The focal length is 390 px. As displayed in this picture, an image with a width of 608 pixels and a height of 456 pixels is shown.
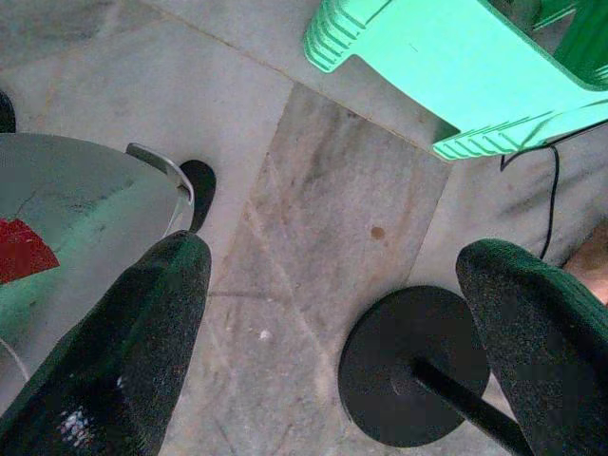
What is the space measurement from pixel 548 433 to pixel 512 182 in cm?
74.3

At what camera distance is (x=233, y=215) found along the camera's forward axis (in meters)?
0.621

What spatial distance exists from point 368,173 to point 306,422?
44.8cm

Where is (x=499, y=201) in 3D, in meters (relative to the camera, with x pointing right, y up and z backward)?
(0.363, 0.040, -0.719)

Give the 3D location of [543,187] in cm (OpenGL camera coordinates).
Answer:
(45.7, 6.9, -73.6)

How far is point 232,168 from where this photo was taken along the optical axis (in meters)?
0.614

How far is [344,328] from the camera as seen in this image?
0.673 m

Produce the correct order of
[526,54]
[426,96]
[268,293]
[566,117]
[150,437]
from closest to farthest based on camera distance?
[150,437]
[526,54]
[566,117]
[426,96]
[268,293]

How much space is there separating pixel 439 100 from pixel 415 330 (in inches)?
15.32

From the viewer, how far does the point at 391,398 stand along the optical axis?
673mm

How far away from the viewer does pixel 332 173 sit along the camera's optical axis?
644 millimetres

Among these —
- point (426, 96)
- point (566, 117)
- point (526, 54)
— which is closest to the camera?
point (526, 54)

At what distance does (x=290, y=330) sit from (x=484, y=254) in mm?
596

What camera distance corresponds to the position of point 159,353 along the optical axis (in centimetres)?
6.8

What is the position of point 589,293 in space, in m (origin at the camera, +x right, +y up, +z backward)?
(0.051, -0.013, -0.069)

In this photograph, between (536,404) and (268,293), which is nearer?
(536,404)

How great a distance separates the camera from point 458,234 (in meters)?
0.704

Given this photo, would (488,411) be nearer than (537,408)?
No

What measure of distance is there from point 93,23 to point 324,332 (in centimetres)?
59.8

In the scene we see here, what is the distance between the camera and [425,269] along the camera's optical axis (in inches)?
27.41

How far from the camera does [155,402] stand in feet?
0.227

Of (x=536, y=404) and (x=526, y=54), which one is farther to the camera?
(x=526, y=54)

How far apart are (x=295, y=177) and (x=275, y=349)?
0.293 meters
